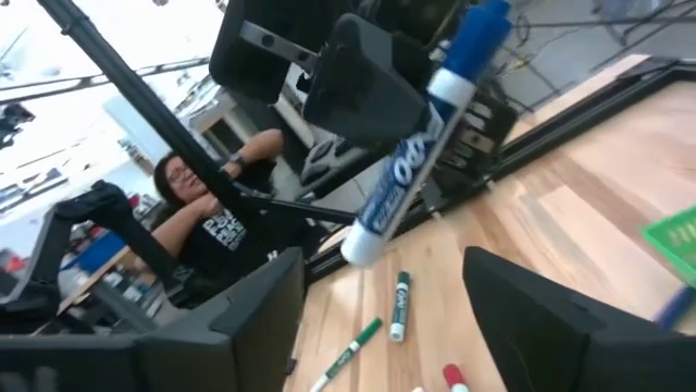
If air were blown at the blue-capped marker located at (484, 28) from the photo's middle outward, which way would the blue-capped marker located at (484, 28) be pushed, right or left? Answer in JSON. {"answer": "right"}
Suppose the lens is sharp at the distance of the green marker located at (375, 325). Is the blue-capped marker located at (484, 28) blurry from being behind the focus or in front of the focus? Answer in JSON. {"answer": "in front of the focus"}
